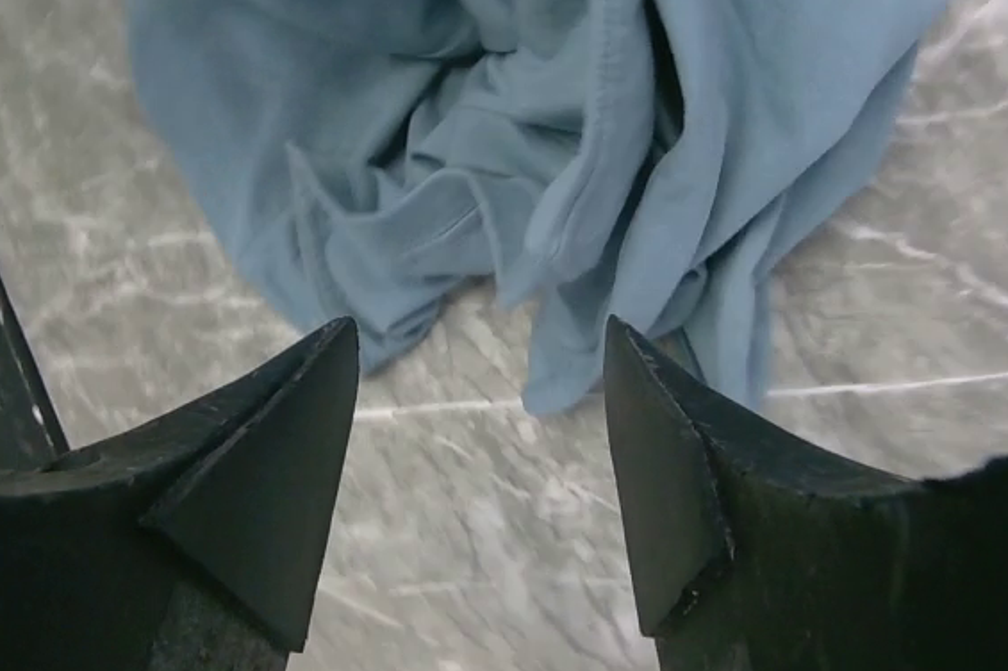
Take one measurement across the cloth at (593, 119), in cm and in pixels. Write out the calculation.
Real size ~ 30.7 cm
Edges: (150, 119), (892, 119)
Apparent size = 892 - 150 = 742 px
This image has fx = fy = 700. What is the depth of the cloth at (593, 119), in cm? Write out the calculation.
Depth = focal length * real size / apparent size = 700 * 30.7 / 742 = 29.0 cm
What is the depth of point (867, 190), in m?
0.264
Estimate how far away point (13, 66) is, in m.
0.341
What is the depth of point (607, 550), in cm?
28.1
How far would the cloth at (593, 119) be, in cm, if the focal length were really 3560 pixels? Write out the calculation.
Depth = focal length * real size / apparent size = 3560 * 30.7 / 742 = 147.3 cm
